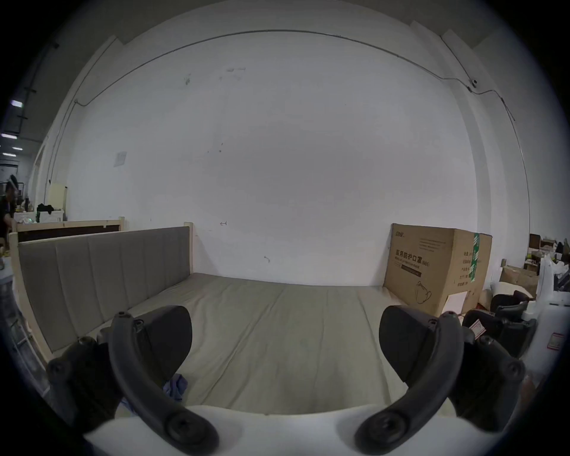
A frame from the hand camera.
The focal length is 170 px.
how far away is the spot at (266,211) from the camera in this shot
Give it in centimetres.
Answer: 115.2
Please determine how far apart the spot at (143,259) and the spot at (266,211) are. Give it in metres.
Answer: 0.822
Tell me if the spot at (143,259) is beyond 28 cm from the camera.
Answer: Yes.
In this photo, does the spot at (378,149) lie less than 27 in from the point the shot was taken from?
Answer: No.
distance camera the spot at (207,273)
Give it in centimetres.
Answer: 118.8
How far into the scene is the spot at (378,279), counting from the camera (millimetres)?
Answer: 1162
